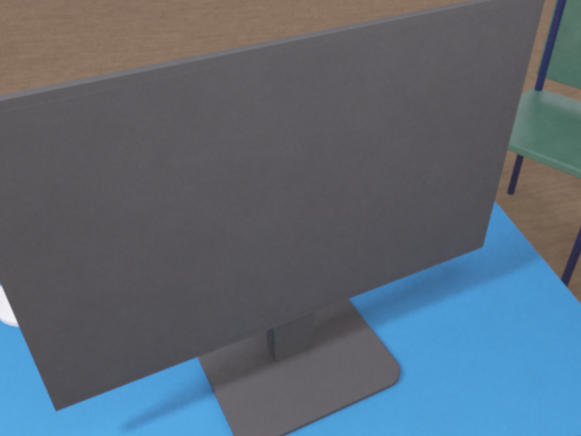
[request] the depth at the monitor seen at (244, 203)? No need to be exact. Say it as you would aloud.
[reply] Fifty-seven centimetres
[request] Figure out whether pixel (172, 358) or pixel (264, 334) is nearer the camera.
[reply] Pixel (172, 358)
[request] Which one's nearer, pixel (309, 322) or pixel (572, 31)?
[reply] Pixel (309, 322)
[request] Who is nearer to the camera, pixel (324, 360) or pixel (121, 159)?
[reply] Pixel (121, 159)
